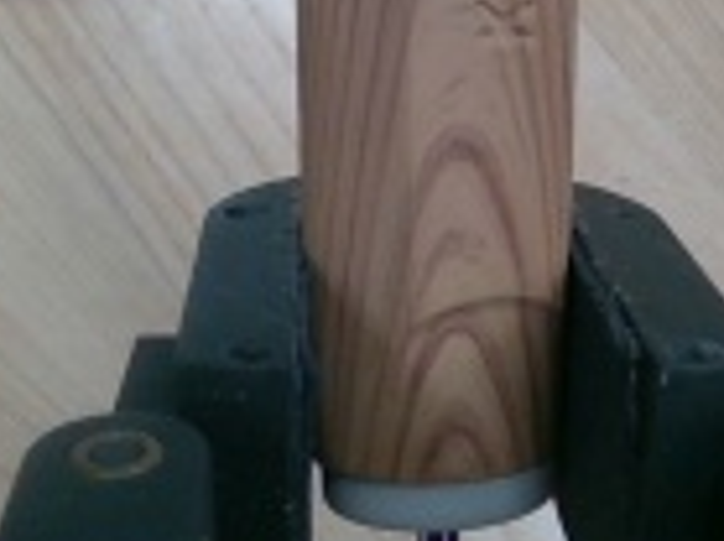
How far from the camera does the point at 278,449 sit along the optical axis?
0.08 m

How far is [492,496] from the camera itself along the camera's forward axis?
3.62 inches

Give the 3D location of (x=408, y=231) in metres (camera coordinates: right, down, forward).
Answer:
(0.004, -0.003, 0.088)

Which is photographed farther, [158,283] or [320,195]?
[158,283]

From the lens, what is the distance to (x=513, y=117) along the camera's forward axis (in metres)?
0.09

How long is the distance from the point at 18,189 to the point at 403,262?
114mm

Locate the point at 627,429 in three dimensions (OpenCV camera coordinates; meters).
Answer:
(0.018, 0.011, 0.079)

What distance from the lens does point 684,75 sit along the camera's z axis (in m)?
0.20

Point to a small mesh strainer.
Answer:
(434, 65)

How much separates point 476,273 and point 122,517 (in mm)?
35

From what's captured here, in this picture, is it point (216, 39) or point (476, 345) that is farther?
point (216, 39)

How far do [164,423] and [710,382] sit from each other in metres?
0.04

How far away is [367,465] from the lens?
0.302 ft

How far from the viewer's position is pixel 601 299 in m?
0.09

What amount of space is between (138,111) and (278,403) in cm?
12.2

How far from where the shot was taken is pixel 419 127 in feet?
0.28

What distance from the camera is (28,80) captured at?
7.40 inches
